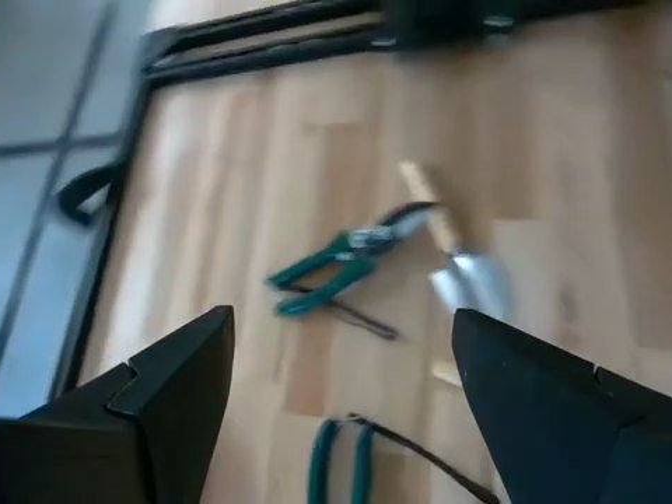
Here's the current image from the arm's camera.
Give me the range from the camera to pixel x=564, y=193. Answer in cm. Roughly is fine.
39 centimeters
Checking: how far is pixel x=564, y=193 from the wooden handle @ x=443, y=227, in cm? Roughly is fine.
10 centimeters
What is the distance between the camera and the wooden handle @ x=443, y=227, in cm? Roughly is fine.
39 centimeters
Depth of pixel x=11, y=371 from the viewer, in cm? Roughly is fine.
166 centimeters
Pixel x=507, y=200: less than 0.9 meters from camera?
yes
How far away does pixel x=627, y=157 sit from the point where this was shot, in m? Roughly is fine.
0.38 meters
